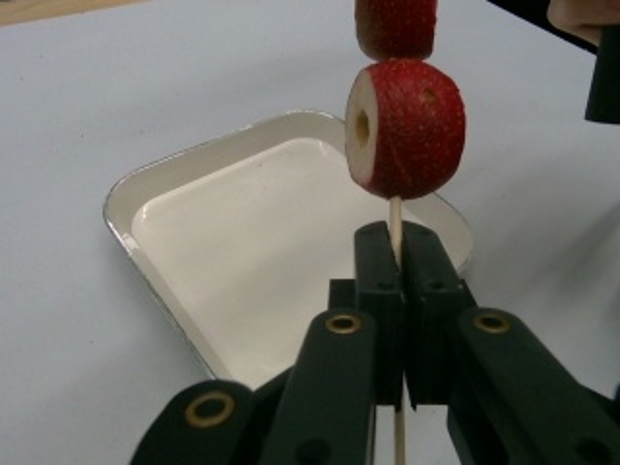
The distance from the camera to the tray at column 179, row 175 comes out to 0.246 m.
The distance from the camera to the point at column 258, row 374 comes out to 0.182 m.
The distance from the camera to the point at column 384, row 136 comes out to 0.075 m.
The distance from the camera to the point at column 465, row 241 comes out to 0.218 m.
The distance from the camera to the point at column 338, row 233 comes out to 0.234 m.
